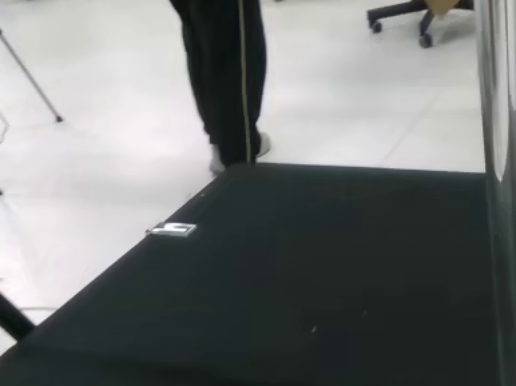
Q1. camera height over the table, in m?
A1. 0.341

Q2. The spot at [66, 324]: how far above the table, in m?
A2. 0.000

